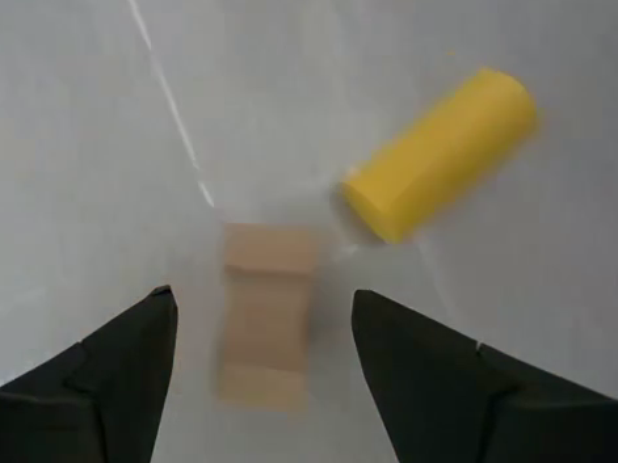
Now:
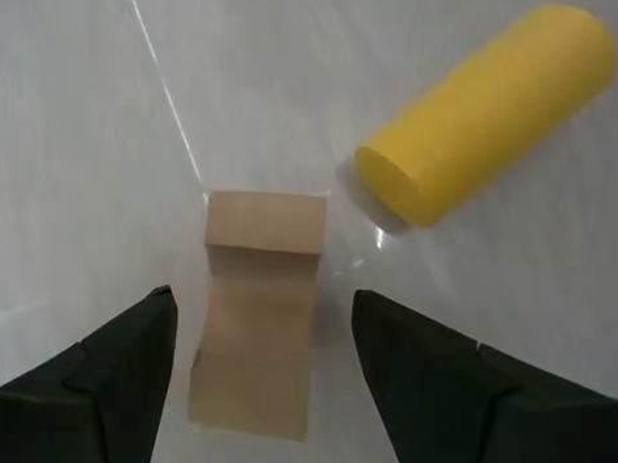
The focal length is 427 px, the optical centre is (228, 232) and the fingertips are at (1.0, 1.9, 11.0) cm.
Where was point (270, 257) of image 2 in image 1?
[276, 269]
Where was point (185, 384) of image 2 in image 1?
[201, 371]
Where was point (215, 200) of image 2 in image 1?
[229, 229]
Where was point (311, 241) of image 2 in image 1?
[306, 265]
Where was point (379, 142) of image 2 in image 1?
[358, 178]
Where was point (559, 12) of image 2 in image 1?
[496, 78]
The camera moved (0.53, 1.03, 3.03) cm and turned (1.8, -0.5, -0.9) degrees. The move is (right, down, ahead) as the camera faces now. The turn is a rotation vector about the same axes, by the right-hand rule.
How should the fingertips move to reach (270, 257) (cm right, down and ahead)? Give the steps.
In image 1: (276, 269)
Lens distortion: small
With the camera's turn undone = (276, 269) rotated by (-1.8, 0.5, 0.9) degrees = (279, 283)
Disparity in y = 283 - 257 = 26 px
Pixels from centre = 283 - 232 = 51 px
Depth = (focal length * move down - pixels from centre * move ahead) / disparity = (427 * 1.03 - 51 * 3.03) / 26 = (439.81 - 154.53) / 26 = 285.28 / 26 = 11.0 cm
Right of the camera = (x - centre x) * depth / focal length = (270 - 228) * 11.0 / 427 = 1.1 cm
Down from the camera = (y - centre y) * depth / focal length = (257 - 232) * 11.0 / 427 = 0.6 cm
From the fingertips = (right, down, depth) - fingertips = (1.1, 0.6, 11.0) - (1.0, 1.9, 11.0) = (0.1, -1.3, 0.0) cm
Would the fingertips close on that exact spot? maybe
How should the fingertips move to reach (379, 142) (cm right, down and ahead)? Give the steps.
In image 1: (358, 178)
Lens distortion: small
With the camera's turn undone = (358, 178) rotated by (-1.8, 0.5, 0.9) degrees = (362, 194)
Disparity in y = 194 - 142 = 52 px
Pixels from centre = 194 - 232 = -38 px
Depth = (focal length * move down - pixels from centre * move ahead) / disparity = (427 * 1.03 - (-38) * 3.03) / 52 = (439.81 - (-115.14)) / 52 = 554.95 / 52 = 10.7 cm
Right of the camera = (x - centre x) * depth / focal length = (379 - 228) * 10.7 / 427 = 3.8 cm
Down from the camera = (y - centre y) * depth / focal length = (142 - 232) * 10.7 / 427 = -2.3 cm
From the fingertips = (right, down, depth) - fingertips = (3.8, -2.3, 10.7) - (1.0, 1.9, 11.0) = (2.8, -4.2, -0.3) cm
Would the fingertips close on that exact spot? no
